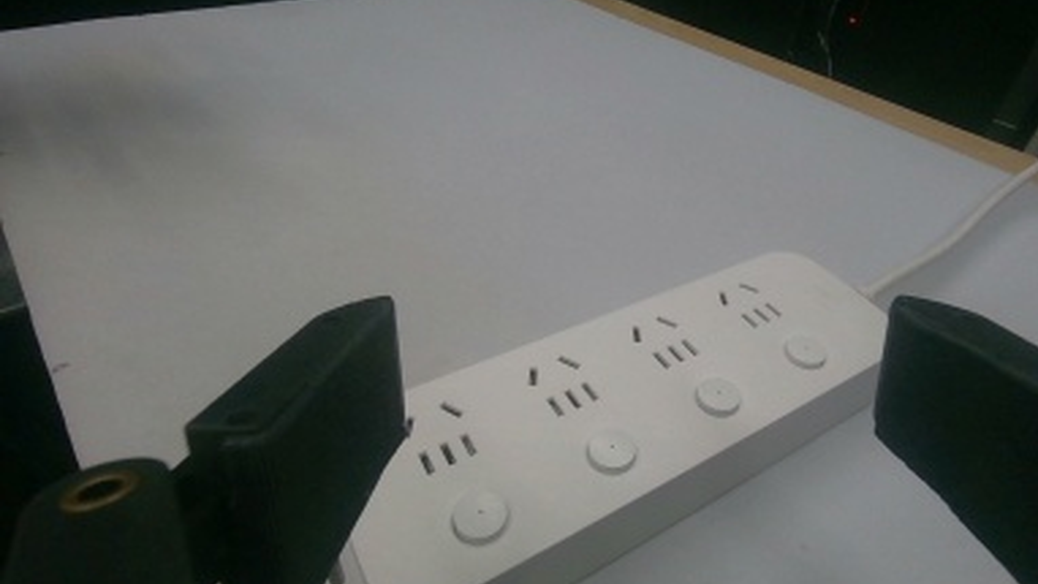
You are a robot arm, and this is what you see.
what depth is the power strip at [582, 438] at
Roughly 177 mm.
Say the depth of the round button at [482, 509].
The camera is 155 mm from the round button at [482, 509].
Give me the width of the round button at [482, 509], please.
It's about 14 mm across.
